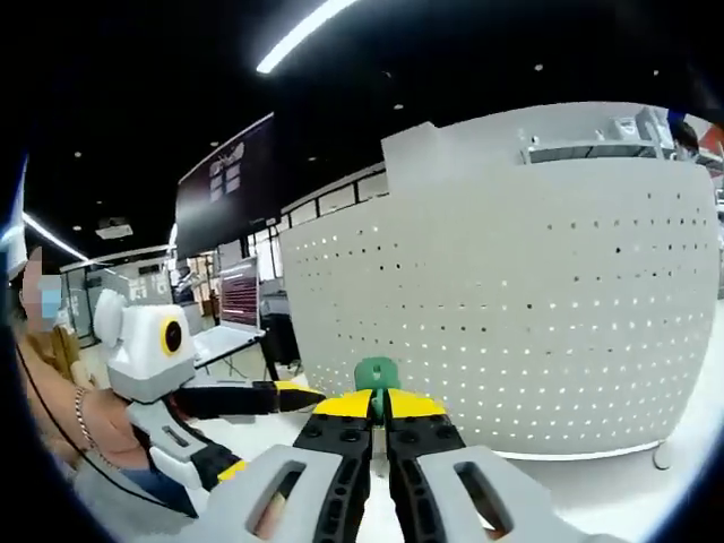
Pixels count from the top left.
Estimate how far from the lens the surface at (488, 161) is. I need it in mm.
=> 2186 millimeters, roughly.
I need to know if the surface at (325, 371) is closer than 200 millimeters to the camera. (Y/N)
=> N
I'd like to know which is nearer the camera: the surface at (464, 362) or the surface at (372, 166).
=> The closer one is the surface at (464, 362).
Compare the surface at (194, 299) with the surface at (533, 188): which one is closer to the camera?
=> Going with the surface at (533, 188).
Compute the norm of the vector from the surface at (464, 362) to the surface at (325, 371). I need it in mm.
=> 277 millimeters or so.
